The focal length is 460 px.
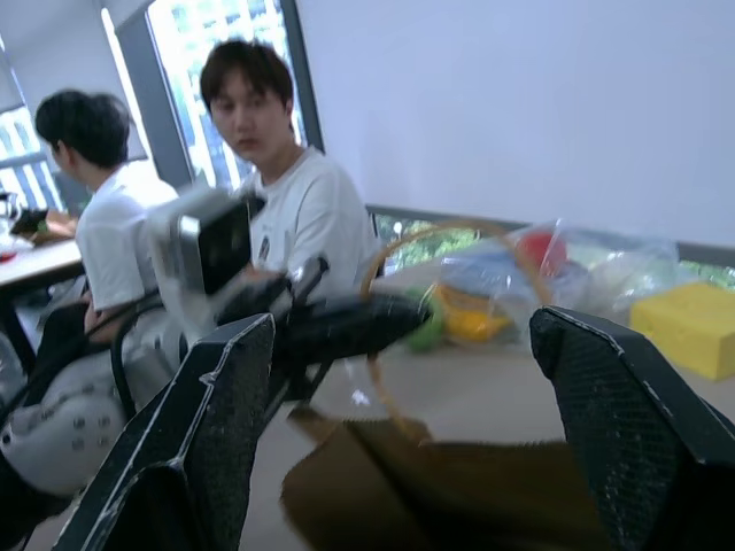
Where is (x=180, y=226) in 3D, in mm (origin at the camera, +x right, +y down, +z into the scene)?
(-80, -22, 201)

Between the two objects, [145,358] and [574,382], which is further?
[145,358]

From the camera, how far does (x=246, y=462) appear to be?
8.0 centimetres

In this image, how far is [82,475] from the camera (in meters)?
0.243

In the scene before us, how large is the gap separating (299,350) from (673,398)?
0.172 meters

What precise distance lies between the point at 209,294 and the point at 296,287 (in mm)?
50

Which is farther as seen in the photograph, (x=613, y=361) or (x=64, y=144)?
(x=64, y=144)

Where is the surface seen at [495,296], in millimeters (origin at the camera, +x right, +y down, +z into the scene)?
(141, 21, 475)

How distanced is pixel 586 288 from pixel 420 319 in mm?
329

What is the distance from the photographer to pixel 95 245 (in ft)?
3.043

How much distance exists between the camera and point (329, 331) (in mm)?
215

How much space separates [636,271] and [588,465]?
0.465 m

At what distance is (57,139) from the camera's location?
1099 millimetres

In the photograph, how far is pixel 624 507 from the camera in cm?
7.0

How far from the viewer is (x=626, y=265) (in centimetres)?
47.3

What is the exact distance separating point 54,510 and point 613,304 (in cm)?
50.0

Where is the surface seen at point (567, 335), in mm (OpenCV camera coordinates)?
(41, 12, 90)

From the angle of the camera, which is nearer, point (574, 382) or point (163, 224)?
point (574, 382)

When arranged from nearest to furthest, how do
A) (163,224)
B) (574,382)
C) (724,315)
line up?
(574,382) → (163,224) → (724,315)

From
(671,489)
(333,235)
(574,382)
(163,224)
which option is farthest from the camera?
(333,235)

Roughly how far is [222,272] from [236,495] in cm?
15.9

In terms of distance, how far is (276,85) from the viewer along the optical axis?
0.891 meters

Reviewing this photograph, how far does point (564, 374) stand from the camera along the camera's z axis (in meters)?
0.092
